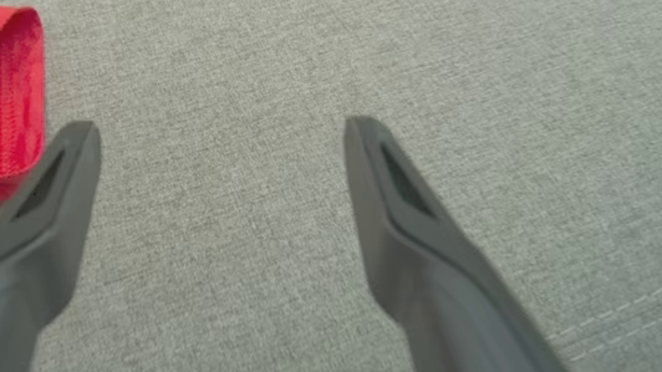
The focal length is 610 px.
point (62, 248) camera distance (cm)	8
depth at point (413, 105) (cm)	23
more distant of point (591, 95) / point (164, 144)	point (591, 95)
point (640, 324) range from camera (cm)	22
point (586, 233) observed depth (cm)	22
